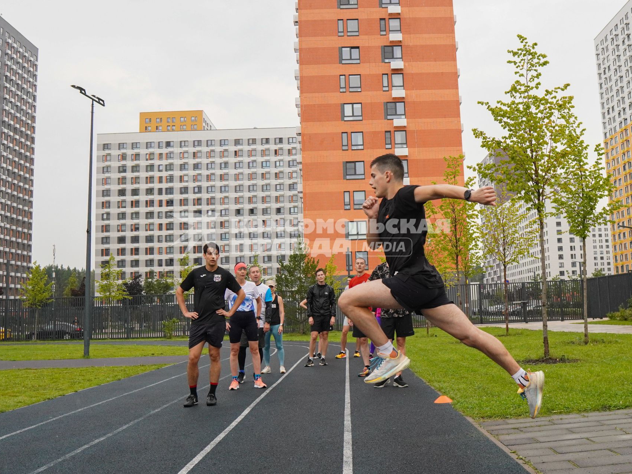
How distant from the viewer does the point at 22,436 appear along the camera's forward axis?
6539 mm

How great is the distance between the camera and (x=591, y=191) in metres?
14.2

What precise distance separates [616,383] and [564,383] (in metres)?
0.70

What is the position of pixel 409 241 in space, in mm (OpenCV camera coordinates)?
(802, 37, 4641)

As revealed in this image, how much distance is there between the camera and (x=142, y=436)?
6.26 m

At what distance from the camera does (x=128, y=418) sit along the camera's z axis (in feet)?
24.6

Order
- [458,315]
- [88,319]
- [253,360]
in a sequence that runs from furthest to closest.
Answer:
[88,319]
[253,360]
[458,315]

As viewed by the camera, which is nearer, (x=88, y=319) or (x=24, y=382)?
(x=24, y=382)

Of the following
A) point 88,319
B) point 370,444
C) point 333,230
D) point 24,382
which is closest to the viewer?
point 370,444

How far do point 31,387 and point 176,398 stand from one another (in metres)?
4.23

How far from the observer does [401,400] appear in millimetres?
8066

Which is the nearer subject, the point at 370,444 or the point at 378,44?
the point at 370,444

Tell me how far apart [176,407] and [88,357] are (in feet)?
40.1

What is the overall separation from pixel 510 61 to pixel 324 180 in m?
35.7

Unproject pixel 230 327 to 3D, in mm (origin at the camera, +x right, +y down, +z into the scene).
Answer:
(-1556, 1648, 9861)

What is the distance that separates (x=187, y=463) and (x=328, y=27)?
160 ft

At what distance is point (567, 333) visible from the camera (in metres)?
20.3

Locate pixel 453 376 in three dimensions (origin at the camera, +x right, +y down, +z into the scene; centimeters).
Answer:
(257, 260, 1013)

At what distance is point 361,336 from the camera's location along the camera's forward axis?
37.1 ft

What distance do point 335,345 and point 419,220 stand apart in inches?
678

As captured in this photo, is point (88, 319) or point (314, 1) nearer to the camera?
point (88, 319)

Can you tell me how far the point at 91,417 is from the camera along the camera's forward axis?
7.69 meters

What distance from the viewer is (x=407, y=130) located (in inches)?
1923
